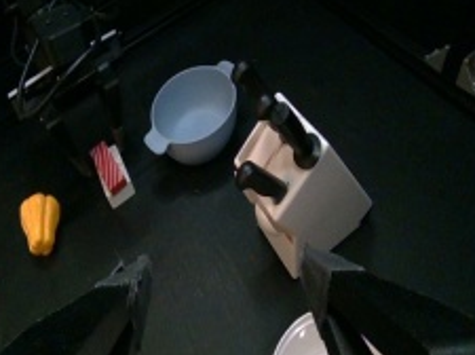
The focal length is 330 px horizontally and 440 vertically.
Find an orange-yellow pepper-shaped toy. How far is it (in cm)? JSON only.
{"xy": [39, 214], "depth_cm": 42.9}
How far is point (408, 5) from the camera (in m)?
0.417
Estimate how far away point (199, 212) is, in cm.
42.6
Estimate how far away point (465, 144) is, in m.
0.380
